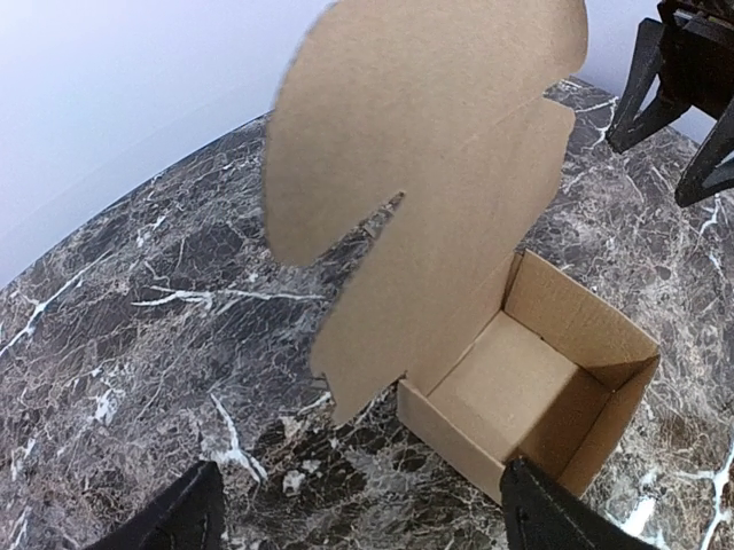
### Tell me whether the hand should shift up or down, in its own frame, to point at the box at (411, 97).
up

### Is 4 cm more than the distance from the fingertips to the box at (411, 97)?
nope

